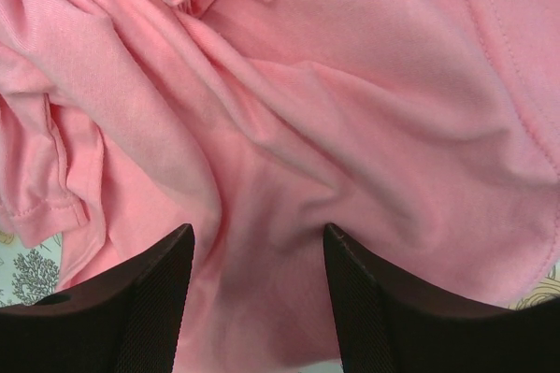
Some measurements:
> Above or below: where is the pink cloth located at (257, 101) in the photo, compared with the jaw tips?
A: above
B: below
A
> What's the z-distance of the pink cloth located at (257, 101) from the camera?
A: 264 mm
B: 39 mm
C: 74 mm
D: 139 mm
D
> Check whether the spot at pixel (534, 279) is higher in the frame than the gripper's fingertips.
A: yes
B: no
B
